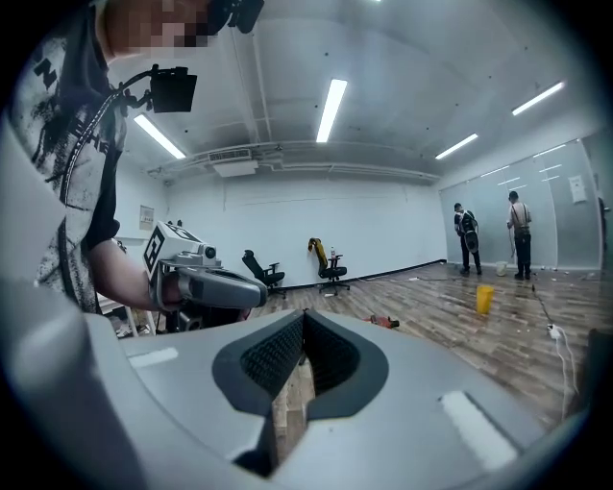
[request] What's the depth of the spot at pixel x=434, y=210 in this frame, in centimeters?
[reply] 389.0cm, roughly.
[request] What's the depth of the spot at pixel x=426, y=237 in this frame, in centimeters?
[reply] 383.8cm, roughly.
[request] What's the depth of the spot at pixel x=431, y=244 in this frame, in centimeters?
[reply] 386.9cm, roughly.
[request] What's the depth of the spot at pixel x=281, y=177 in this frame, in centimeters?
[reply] 343.2cm, roughly.
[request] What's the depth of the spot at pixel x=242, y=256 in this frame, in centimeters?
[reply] 333.7cm, roughly.
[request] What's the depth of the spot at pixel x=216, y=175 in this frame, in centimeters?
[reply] 325.6cm, roughly.
